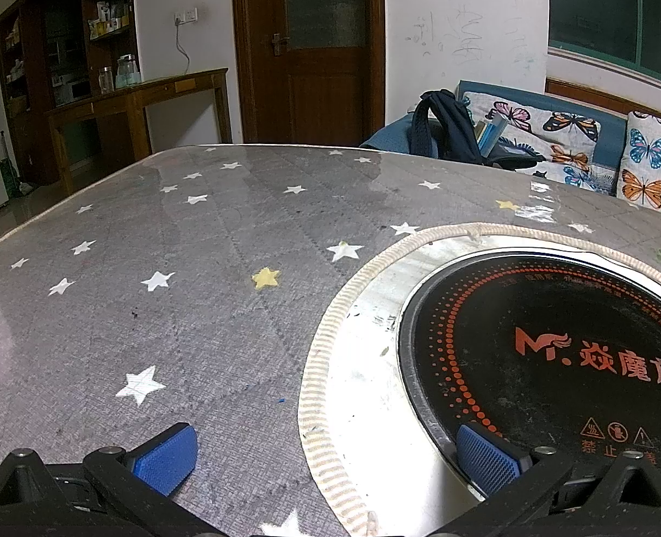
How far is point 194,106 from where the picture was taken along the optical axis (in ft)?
7.30

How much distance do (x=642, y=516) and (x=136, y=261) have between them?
1.004ft

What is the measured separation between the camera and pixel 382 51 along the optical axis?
5.662 ft

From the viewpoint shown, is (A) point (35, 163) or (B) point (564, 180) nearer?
(B) point (564, 180)

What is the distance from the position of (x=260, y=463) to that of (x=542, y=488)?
0.10 meters

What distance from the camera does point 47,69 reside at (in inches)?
110.98

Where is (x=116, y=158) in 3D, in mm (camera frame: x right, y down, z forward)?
(-1562, -865, 2619)

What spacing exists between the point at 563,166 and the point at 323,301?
1.54 meters

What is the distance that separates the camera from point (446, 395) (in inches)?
6.45

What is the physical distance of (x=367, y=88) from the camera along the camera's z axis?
6.529 ft

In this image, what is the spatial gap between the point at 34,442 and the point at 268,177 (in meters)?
0.34

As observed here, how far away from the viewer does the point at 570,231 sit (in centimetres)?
30.7

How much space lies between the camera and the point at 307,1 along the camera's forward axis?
1.95 m

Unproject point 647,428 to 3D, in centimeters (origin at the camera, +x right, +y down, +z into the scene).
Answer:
(15.1, 6.8, 13.5)

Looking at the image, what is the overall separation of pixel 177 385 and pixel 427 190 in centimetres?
29.6

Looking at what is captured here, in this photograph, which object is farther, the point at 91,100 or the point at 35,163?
the point at 35,163

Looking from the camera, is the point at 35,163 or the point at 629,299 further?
the point at 35,163

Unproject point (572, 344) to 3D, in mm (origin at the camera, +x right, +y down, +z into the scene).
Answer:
(132, 37, 189)

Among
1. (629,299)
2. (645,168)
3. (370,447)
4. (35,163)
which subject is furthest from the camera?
(35,163)

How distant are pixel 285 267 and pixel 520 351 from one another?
0.15m

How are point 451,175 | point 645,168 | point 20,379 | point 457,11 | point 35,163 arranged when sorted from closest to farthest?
point 20,379 < point 451,175 < point 645,168 < point 457,11 < point 35,163

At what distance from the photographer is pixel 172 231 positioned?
1.029ft

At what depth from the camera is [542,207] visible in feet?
1.16
